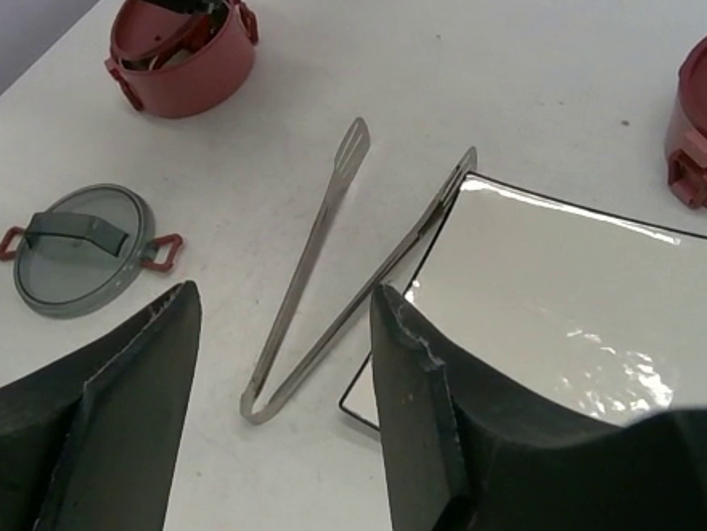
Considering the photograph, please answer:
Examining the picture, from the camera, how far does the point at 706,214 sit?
18.43 inches

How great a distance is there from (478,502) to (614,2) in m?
0.64

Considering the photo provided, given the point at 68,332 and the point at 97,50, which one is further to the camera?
the point at 97,50

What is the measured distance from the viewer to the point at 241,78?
662 millimetres

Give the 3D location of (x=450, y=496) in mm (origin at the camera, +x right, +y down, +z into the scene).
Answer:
(11, 26, 72)

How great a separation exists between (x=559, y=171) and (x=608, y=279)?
11.1cm

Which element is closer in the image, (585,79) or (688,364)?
(688,364)

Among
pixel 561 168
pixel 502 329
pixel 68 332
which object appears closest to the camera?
pixel 502 329

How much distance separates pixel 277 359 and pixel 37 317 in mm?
248

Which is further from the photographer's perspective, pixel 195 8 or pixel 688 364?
pixel 195 8

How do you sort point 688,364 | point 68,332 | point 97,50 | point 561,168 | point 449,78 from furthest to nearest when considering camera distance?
point 97,50, point 449,78, point 68,332, point 561,168, point 688,364

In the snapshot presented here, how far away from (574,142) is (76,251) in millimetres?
453

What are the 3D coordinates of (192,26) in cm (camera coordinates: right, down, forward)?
(-16.6, -24.5, 62.2)

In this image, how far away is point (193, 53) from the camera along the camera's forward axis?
0.61m

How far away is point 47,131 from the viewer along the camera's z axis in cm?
71.2

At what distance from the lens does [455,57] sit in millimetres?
611

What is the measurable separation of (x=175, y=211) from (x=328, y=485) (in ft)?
0.98

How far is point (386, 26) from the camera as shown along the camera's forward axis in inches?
25.96

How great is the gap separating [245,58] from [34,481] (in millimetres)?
651

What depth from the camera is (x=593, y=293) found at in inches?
17.43

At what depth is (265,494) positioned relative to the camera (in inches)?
17.25

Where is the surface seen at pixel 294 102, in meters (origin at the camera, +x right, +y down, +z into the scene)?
(-0.060, -0.167, 0.632)

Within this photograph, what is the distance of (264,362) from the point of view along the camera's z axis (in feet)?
1.59
